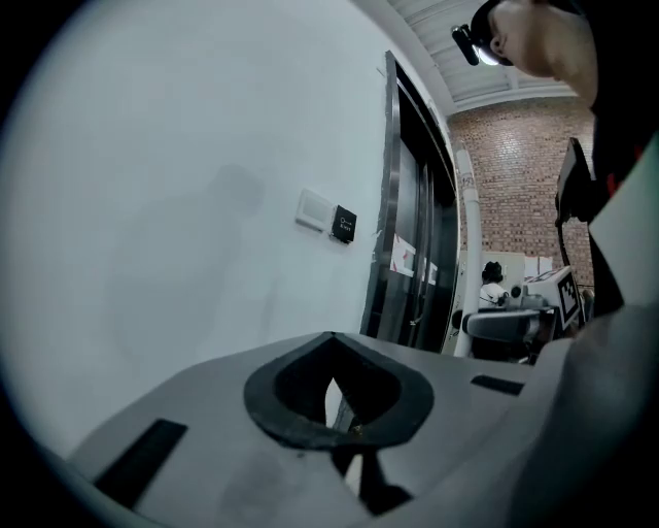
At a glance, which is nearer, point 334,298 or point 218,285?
point 218,285

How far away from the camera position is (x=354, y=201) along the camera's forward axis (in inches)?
19.64

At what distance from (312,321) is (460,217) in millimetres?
3428

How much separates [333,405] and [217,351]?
48.8 centimetres

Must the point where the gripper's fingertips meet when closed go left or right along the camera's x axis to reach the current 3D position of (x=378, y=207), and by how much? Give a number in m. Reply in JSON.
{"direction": "right", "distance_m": 0.179}

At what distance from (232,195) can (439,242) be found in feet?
8.204

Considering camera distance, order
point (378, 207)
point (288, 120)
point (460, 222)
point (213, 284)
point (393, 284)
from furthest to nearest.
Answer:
1. point (460, 222)
2. point (393, 284)
3. point (378, 207)
4. point (288, 120)
5. point (213, 284)

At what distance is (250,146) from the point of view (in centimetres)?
28.2

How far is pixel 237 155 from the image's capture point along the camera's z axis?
0.875ft

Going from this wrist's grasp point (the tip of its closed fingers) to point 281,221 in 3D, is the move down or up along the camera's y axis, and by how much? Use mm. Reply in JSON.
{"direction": "up", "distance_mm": 145}

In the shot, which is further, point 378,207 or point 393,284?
point 393,284

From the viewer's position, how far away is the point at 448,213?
214.0cm

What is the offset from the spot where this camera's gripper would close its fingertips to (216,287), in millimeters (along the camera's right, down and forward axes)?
(-231, -2, 151)

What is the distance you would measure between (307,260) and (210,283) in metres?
0.225

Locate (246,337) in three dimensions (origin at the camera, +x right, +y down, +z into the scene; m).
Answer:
(-0.185, 0.169, 0.295)

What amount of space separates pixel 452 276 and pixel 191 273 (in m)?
2.641

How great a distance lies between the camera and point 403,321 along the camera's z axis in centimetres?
124.6

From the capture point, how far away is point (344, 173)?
465mm

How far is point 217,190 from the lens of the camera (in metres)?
0.252

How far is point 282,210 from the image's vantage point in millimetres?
344

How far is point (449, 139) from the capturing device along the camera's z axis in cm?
285.8

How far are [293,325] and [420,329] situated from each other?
1794 millimetres

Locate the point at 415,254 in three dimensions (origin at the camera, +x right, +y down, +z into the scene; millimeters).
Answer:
(776, -60, 1330)

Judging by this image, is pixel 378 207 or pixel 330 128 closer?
pixel 330 128

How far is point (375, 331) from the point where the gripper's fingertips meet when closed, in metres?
0.503

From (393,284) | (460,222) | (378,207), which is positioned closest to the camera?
(378,207)

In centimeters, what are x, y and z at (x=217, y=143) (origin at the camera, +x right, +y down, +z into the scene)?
(-23.8, -24.5, 23.6)
